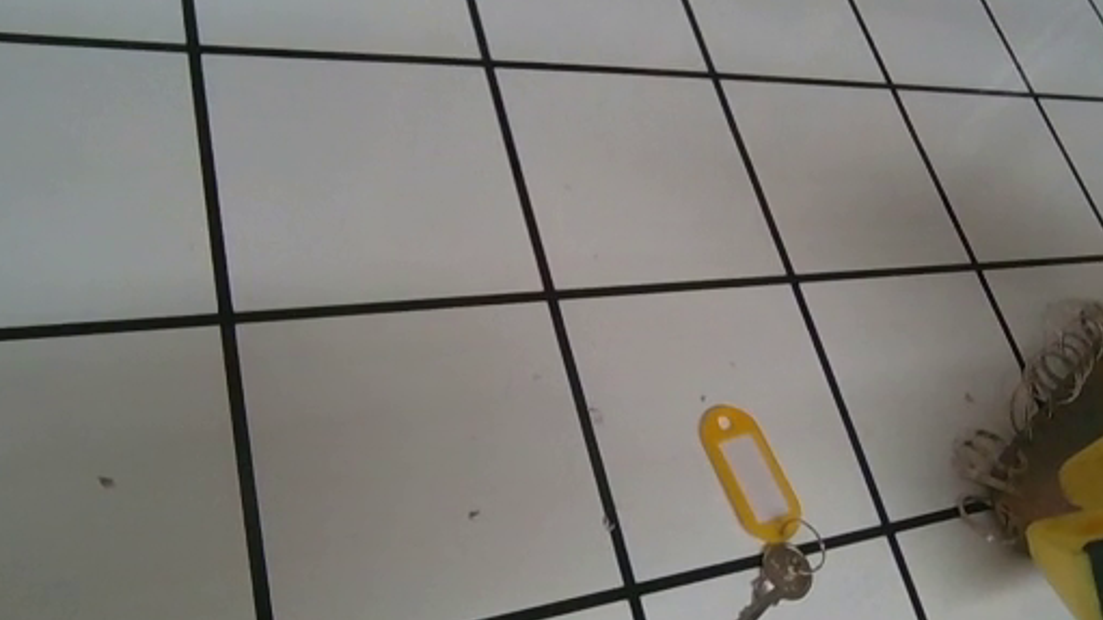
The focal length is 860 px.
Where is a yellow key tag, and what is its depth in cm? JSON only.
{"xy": [765, 502], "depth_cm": 28.1}
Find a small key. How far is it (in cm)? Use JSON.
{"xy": [784, 580], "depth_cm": 27.2}
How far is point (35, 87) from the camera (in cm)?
25.1
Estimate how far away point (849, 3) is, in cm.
42.2
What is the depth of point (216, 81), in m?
0.274
